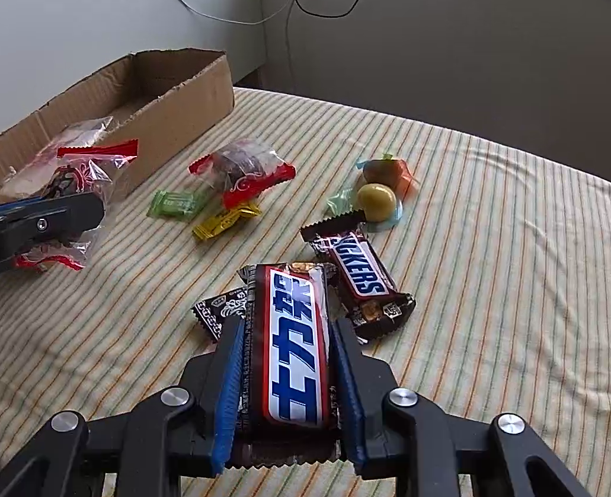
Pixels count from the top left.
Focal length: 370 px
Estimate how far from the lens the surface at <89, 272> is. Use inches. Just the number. 8.6
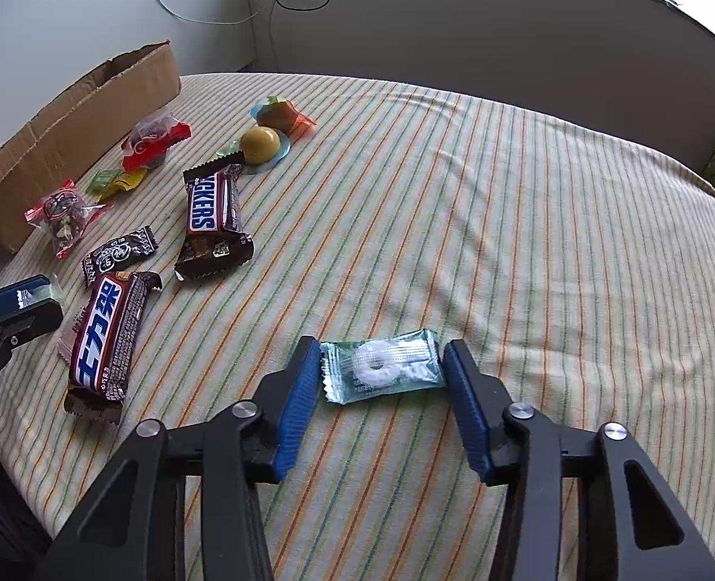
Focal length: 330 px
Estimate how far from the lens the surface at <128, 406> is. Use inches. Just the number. 4.5
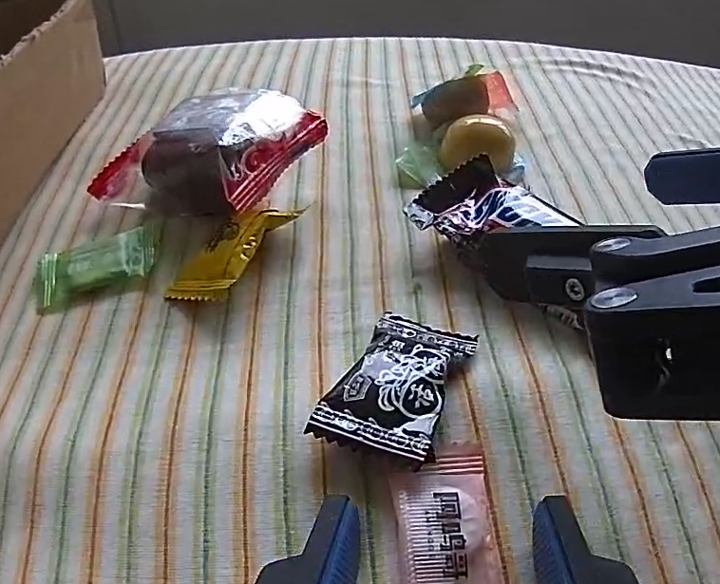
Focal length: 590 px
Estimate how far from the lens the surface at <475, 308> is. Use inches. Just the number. 6.7
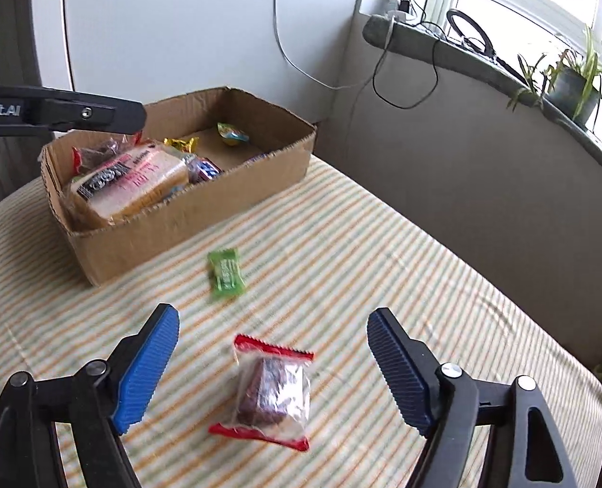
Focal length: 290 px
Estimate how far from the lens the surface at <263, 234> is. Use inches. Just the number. 10.5
